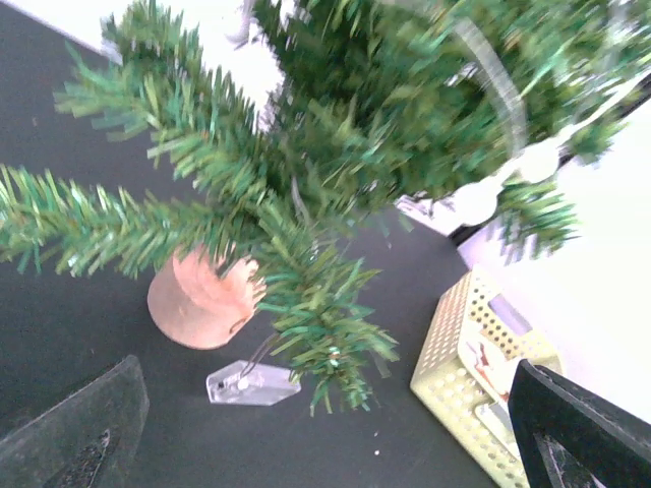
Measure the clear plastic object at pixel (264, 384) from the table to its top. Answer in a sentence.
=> The clear plastic object at pixel (264, 384) rises 3.9 cm from the table.
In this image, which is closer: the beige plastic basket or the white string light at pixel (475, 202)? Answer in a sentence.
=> Between the beige plastic basket and the white string light at pixel (475, 202), the one more in the foreground is the white string light.
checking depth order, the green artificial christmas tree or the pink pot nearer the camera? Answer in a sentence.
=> Measured from the camera, the closer of the green artificial christmas tree and the pink pot is the green artificial christmas tree.
